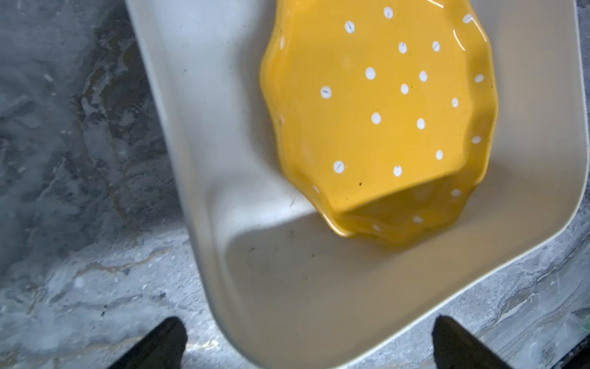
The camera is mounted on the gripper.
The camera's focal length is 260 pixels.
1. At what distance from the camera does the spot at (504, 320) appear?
10.3in.
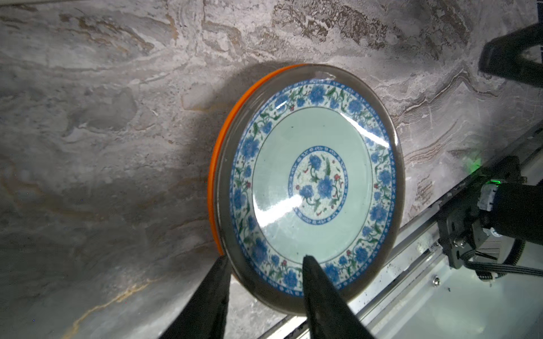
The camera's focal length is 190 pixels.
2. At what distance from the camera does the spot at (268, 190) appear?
5.1in.
